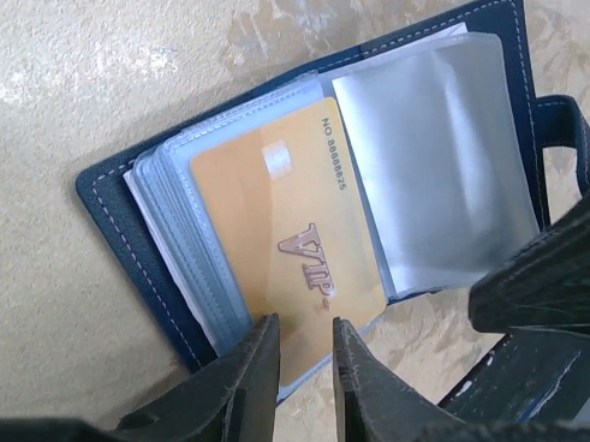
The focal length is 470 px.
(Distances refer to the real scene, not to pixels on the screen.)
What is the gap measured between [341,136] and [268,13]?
0.149 feet

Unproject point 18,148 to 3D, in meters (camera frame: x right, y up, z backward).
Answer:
(-0.067, 0.017, -0.119)

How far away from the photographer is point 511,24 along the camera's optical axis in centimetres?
17.0

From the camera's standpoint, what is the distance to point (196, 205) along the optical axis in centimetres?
13.2

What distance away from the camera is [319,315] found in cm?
16.2

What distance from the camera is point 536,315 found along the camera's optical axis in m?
0.14

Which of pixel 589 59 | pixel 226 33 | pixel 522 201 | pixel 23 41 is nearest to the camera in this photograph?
pixel 23 41

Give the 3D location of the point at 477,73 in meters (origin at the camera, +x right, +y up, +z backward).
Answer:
(0.062, 0.050, -0.157)

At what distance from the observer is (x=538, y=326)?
0.14 meters

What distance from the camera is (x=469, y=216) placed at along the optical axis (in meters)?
0.17

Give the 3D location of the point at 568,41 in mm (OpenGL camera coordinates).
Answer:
(164, 108, -273)

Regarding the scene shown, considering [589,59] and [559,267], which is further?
[589,59]

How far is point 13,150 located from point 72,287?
0.122 feet

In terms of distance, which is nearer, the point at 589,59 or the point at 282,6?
the point at 282,6

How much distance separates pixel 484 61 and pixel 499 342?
0.17 m

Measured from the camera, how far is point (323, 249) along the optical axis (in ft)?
0.52

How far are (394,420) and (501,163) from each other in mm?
124

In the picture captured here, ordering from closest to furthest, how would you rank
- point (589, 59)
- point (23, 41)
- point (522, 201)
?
point (23, 41), point (522, 201), point (589, 59)

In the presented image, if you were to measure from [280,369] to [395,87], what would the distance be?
0.341ft

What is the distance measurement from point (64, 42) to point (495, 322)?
147mm

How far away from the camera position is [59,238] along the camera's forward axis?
0.412 feet

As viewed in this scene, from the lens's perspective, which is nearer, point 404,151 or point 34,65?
point 34,65

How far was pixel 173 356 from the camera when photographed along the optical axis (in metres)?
0.15
